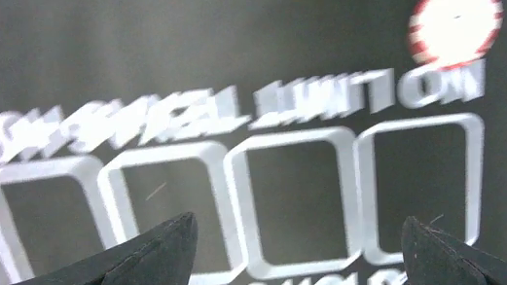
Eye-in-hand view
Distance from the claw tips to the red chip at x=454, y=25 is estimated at 5.7 inches.
